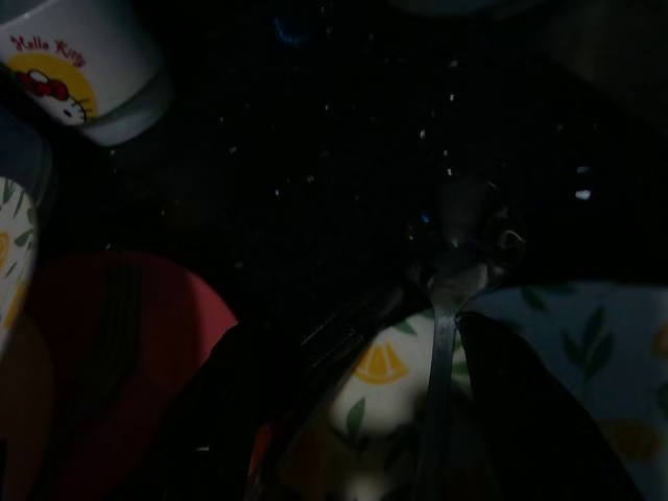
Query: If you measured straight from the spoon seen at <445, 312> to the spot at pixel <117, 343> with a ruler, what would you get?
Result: 0.122 m
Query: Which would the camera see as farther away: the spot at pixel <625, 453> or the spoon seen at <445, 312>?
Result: The spoon seen at <445, 312>
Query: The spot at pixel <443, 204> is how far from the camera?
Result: 0.171 m
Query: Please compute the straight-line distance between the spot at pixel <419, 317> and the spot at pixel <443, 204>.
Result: 0.055 m
